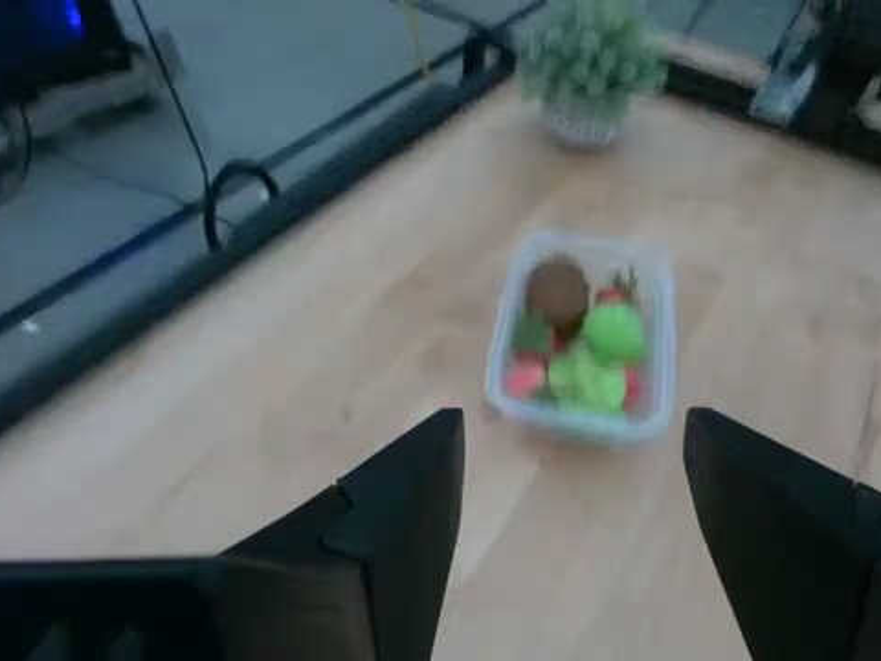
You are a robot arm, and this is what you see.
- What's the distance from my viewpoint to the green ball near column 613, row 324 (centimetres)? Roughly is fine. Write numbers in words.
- forty-two centimetres
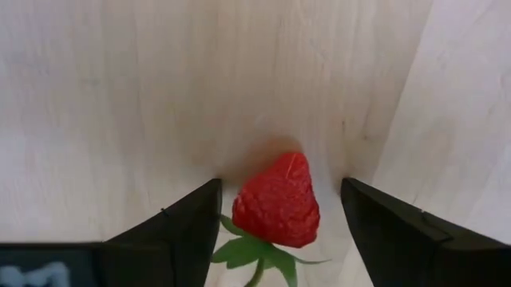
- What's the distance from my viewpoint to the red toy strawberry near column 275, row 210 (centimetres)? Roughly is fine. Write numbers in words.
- nine centimetres
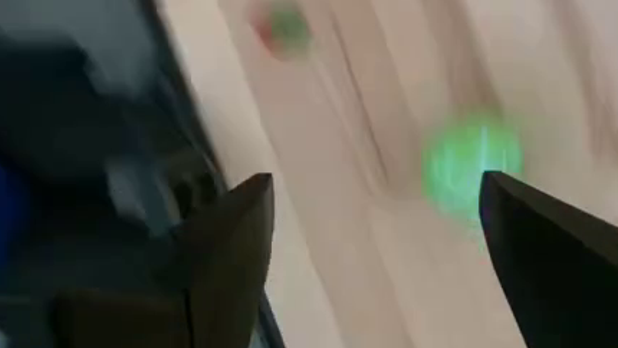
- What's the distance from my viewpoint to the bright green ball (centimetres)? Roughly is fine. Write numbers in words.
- twenty-one centimetres
